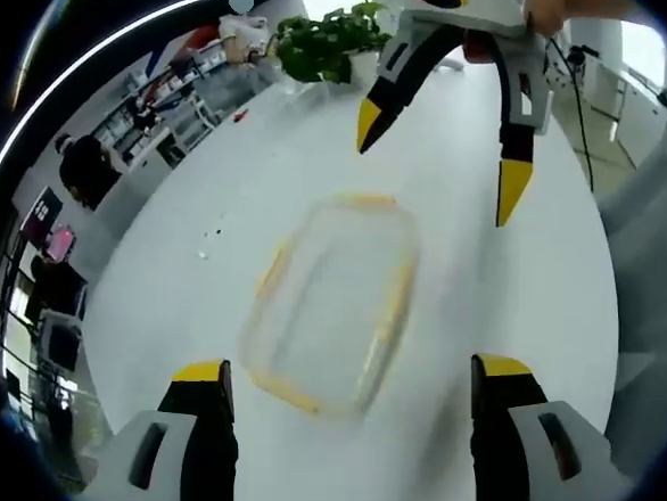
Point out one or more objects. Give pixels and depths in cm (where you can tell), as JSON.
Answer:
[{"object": "clear rectangular plastic food container", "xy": [334, 300]}, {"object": "round white table", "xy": [516, 305], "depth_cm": 18.0}]

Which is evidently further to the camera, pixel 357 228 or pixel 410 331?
pixel 357 228

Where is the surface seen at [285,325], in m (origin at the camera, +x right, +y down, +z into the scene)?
(-0.053, 0.080, 0.251)

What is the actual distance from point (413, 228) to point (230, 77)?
3524 mm

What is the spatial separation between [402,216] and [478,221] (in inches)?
3.70

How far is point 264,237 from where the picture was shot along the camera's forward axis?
339mm

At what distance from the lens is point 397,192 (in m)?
0.308

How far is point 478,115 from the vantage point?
1.208 ft

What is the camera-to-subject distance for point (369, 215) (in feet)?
0.987

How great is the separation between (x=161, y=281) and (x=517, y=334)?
54.3 cm

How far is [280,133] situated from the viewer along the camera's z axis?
549 millimetres

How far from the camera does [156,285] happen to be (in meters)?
0.377

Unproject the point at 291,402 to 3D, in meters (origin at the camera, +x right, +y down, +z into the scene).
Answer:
(-0.043, 0.147, 0.199)

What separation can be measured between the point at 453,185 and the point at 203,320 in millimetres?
387

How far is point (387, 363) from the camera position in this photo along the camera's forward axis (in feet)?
0.645

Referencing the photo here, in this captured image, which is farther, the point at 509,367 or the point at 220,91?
the point at 220,91

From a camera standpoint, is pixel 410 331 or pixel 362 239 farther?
pixel 362 239

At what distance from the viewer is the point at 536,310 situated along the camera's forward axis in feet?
0.550
